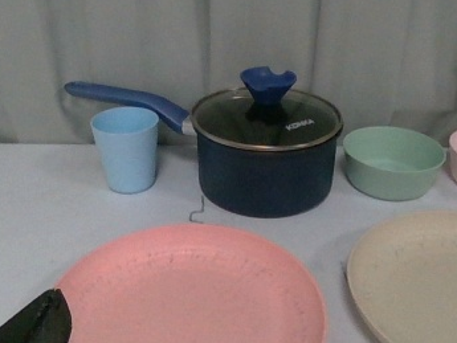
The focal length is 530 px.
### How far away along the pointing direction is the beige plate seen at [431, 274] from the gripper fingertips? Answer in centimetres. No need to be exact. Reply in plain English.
Along where the gripper points, the separation between its tips and the beige plate seen at [431, 274] is 31 centimetres.

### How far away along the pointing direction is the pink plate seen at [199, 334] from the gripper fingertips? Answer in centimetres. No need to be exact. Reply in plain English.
Along where the gripper points, the separation between its tips and the pink plate seen at [199, 334] is 24 centimetres.

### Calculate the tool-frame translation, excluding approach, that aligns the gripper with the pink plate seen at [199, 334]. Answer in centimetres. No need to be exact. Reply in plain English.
The alignment correction needed for the pink plate seen at [199, 334] in the end effector's frame is 3 centimetres left and 25 centimetres down.

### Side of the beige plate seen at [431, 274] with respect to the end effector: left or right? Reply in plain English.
Relative to my fingers, the beige plate seen at [431, 274] is on my right.

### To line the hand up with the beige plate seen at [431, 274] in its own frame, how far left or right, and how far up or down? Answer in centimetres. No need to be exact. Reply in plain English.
In the gripper frame, pointing the fingers straight at the beige plate seen at [431, 274] calls for a shift of 19 centimetres right and 25 centimetres down.

